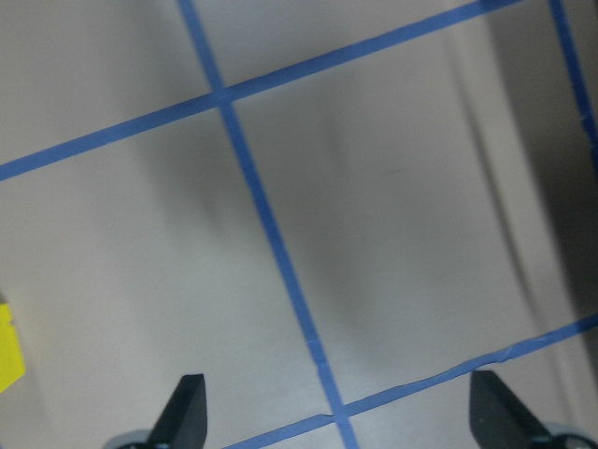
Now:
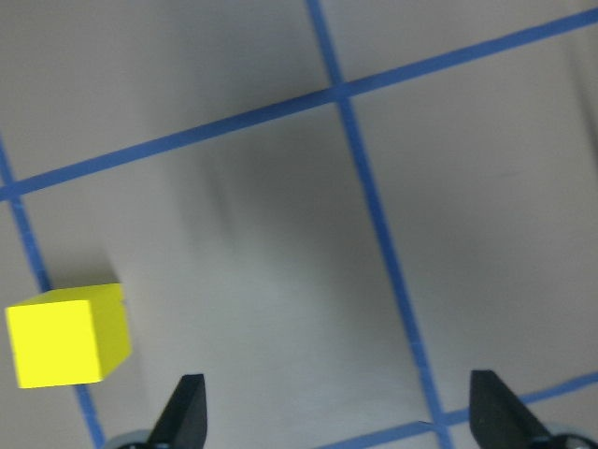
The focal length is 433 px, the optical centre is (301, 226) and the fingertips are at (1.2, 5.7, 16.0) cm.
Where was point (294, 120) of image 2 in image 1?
[178, 126]
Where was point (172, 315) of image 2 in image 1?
[66, 331]
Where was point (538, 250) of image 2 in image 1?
[429, 243]
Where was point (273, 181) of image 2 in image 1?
[162, 189]
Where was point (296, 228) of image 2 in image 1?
[188, 235]
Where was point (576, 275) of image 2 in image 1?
[465, 266]
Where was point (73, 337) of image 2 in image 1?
out of view
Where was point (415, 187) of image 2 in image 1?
[302, 189]
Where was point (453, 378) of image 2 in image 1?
[349, 371]
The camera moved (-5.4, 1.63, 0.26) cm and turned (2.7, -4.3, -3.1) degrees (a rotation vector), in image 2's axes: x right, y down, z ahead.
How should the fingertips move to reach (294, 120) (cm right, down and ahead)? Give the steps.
Match in image 1: (178, 126)
Lens distortion: small
Without the rotation = (178, 126) rotated by (-2.7, 4.3, 3.1) degrees = (218, 143)
Disparity in x = 218 - 294 = -76 px
Pixels from centre = 218 - 301 = -83 px
Depth = (focal length · move right - pixels from centre · move ahead) / disparity = (433 · (-5.4) - (-83) · 0.26) / (-76) = (-2338.2 - (-21.58)) / (-76) = -2316.62 / (-76) = 30.5 cm
Right of the camera = (x - centre x) · depth / focal length = (294 - 301) · 30.5 / 433 = -0.5 cm
Down from the camera = (y - centre y) · depth / focal length = (120 - 226) · 30.5 / 433 = -7.5 cm
From the fingertips = (right, down, depth) - fingertips = (-0.5, -7.5, 30.5) - (1.2, 5.7, 16.0) = (-1.7, -13.2, 14.5) cm
Between the fingers? no
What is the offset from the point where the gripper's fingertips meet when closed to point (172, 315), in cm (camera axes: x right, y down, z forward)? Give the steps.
Match in image 1: (66, 331)
Lens distortion: small
Without the rotation = (66, 331) rotated by (-2.7, 4.3, 3.1) degrees = (98, 337)
Disparity in x = 98 - 172 = -74 px
Pixels from centre = 98 - 301 = -203 px
Depth = (focal length · move right - pixels from centre · move ahead) / disparity = (433 · (-5.4) - (-203) · 0.26) / (-74) = (-2338.2 - (-52.78)) / (-74) = -2285.42 / (-74) = 30.9 cm
Right of the camera = (x - centre x) · depth / focal length = (172 - 301) · 30.9 / 433 = -9.2 cm
Down from the camera = (y - centre y) · depth / focal length = (315 - 226) · 30.9 / 433 = 6.4 cm
From the fingertips = (right, down, depth) - fingertips = (-9.2, 6.4, 30.9) - (1.2, 5.7, 16.0) = (-10.4, 0.7, 14.9) cm
Between the fingers? no
